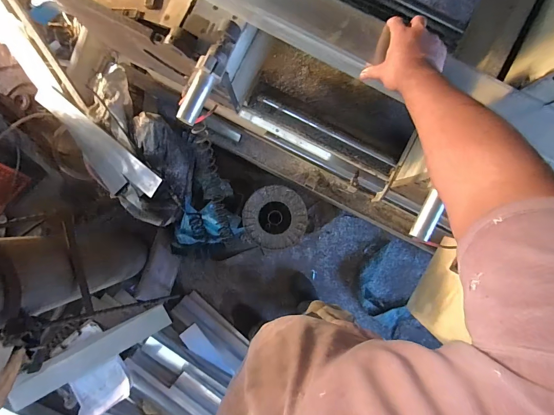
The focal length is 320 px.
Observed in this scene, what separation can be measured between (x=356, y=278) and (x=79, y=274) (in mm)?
1070

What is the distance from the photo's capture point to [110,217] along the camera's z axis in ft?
4.595

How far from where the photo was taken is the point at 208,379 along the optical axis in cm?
120.8

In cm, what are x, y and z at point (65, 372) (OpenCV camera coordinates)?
(-79.9, 62.6, 117.5)

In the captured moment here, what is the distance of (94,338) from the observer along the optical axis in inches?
46.92

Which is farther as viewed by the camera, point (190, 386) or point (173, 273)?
point (173, 273)

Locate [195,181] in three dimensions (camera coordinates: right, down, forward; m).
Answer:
(-0.328, -0.104, 1.278)

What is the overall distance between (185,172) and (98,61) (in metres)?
0.649

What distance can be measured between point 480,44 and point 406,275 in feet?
3.111

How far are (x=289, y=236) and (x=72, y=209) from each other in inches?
36.70

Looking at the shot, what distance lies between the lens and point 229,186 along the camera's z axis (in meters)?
1.248

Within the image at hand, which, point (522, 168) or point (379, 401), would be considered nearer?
point (379, 401)

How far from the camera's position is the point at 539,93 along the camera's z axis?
0.559 metres

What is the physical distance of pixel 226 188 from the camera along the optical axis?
1.243m

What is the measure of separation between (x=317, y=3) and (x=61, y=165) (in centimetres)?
125.5

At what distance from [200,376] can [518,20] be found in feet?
4.621

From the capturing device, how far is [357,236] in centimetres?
141.7

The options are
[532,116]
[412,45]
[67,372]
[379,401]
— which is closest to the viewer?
[379,401]

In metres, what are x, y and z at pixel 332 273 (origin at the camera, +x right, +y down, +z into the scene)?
(0.252, 0.298, 1.424)

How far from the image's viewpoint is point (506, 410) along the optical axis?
0.591ft

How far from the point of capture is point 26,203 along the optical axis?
1.260m

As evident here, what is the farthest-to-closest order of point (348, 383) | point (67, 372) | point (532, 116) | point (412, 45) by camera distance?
1. point (67, 372)
2. point (532, 116)
3. point (412, 45)
4. point (348, 383)
